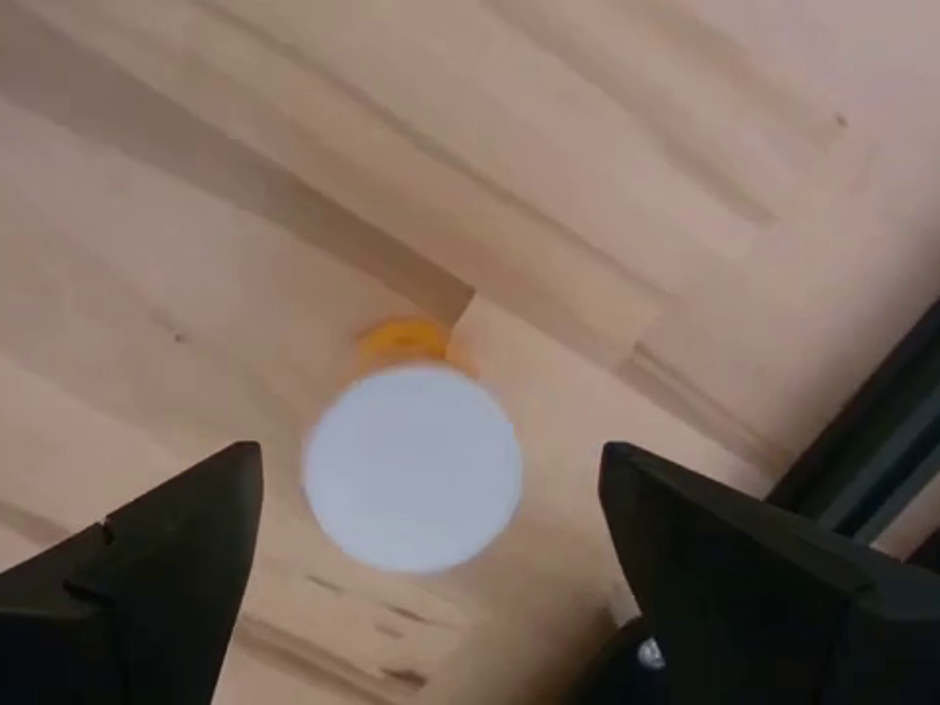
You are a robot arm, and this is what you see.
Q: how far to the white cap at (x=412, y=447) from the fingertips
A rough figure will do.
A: 23mm
